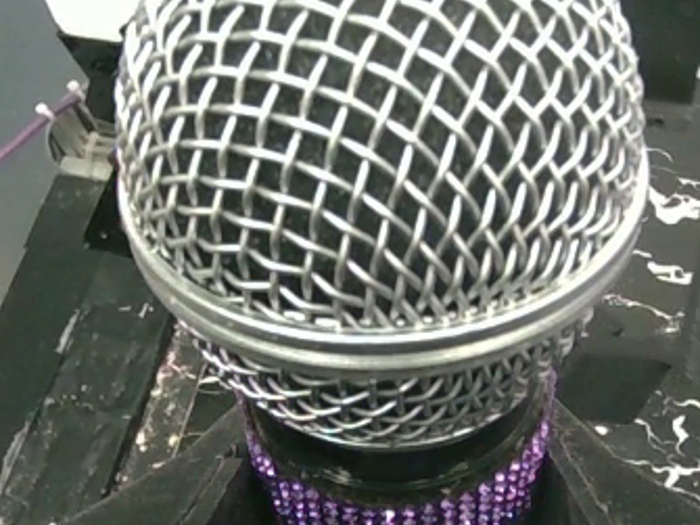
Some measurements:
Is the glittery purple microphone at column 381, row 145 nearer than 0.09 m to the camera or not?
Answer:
yes
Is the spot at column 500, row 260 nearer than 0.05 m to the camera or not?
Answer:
no
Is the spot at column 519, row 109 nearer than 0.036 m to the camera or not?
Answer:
no
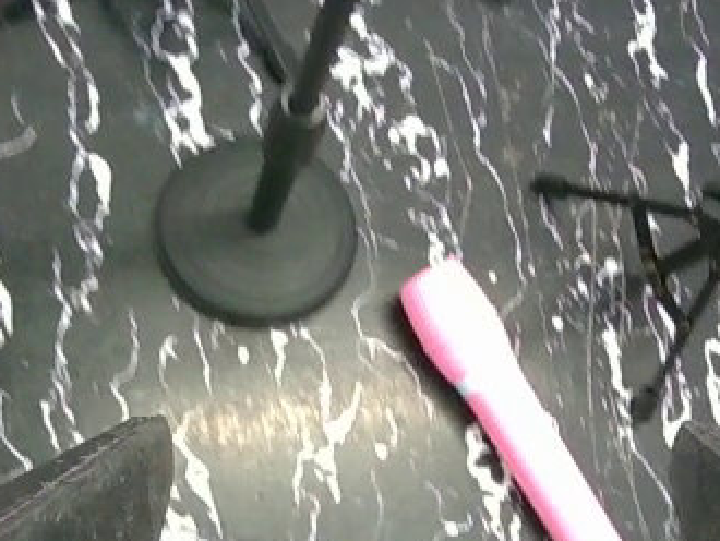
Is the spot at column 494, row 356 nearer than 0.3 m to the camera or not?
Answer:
no
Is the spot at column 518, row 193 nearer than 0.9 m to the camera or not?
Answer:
yes
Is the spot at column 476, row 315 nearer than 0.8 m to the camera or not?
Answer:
yes
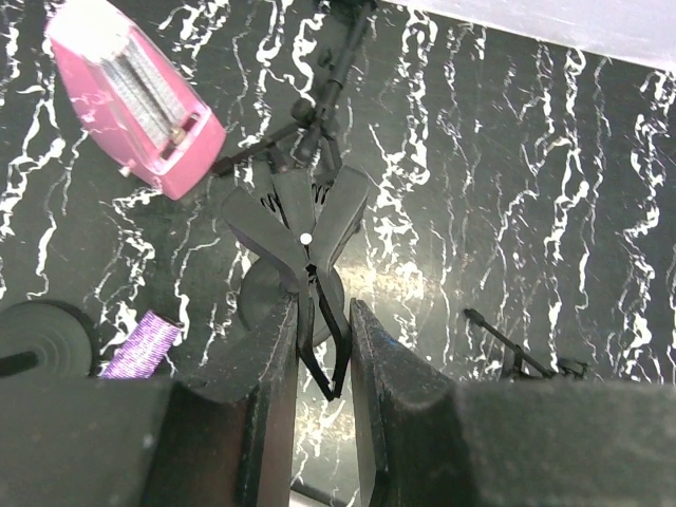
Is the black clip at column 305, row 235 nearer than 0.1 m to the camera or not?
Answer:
no
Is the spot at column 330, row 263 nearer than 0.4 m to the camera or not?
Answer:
yes
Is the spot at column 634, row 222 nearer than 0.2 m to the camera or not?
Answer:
no
